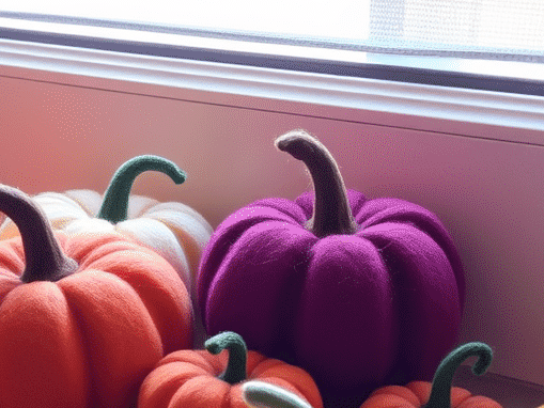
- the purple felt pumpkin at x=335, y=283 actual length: 13 cm
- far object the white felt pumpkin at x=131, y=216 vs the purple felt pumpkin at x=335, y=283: the white felt pumpkin
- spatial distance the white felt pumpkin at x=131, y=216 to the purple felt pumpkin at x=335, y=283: 18 cm
